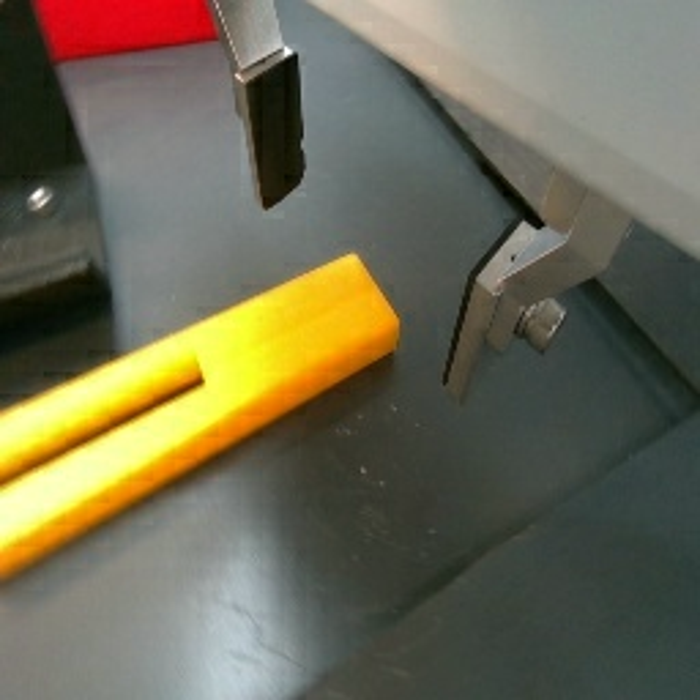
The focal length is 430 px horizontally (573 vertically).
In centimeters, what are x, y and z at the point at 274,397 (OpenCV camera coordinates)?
(-2.4, 1.3, 15.4)

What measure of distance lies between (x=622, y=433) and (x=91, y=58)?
0.358 meters

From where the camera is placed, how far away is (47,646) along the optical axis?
0.402 feet

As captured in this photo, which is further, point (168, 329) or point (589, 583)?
point (168, 329)

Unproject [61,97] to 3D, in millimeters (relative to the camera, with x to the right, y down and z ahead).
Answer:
(-135, -91, 203)

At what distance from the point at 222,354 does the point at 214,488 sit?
0.119ft

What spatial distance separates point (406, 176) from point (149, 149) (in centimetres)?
14.9

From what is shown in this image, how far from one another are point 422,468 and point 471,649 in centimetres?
5.5

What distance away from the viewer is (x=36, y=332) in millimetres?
177

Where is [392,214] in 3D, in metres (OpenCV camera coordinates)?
(0.027, -0.054, 0.227)

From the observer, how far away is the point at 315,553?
0.458ft

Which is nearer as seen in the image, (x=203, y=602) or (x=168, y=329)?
(x=203, y=602)

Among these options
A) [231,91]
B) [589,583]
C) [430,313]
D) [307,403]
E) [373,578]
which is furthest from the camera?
[231,91]

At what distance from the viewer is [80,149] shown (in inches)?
8.64

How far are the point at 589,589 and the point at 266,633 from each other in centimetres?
9.1

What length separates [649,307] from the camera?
0.601ft

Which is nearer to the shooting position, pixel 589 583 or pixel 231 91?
pixel 589 583

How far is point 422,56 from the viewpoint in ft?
0.248

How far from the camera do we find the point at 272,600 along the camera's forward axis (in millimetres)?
132

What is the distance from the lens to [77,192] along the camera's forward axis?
212 millimetres

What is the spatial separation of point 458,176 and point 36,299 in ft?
0.692

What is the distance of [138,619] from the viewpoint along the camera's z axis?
12.7 cm

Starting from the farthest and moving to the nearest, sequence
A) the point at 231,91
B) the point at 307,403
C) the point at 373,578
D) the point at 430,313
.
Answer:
the point at 231,91 → the point at 430,313 → the point at 307,403 → the point at 373,578
